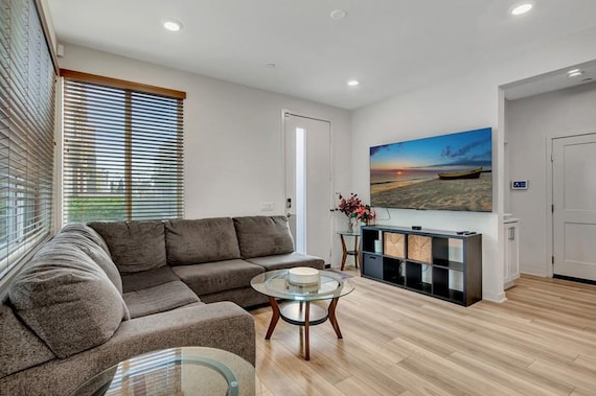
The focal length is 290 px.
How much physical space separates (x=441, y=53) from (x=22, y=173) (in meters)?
3.64

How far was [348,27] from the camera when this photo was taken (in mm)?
2573

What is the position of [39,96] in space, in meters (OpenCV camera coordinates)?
(-1.83, -0.71, 2.03)

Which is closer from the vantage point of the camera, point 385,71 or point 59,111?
point 59,111

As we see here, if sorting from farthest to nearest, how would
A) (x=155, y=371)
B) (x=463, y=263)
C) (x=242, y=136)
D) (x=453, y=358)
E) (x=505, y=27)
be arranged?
(x=242, y=136) → (x=463, y=263) → (x=505, y=27) → (x=453, y=358) → (x=155, y=371)

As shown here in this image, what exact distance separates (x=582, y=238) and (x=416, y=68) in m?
3.20

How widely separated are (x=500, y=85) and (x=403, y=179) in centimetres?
149

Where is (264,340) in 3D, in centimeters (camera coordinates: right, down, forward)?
(-28, 116, 239)

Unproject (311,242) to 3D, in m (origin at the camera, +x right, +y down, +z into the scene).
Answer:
(0.20, 0.69, 4.54)

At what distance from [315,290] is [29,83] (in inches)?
90.3

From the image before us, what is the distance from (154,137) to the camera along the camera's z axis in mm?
3245

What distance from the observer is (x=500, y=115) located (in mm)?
3283

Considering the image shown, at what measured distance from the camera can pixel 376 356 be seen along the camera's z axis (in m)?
2.16

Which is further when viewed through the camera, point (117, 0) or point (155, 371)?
point (117, 0)

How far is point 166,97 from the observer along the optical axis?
3.32m

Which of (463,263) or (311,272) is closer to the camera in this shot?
(311,272)

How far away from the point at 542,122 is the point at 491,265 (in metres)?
2.47

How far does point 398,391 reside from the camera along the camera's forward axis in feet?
5.85

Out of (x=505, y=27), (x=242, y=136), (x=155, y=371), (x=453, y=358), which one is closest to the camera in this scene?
(x=155, y=371)

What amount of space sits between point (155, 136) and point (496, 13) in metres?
3.39

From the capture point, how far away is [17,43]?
1523mm

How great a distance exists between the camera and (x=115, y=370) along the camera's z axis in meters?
1.09

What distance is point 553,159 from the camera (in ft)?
13.8
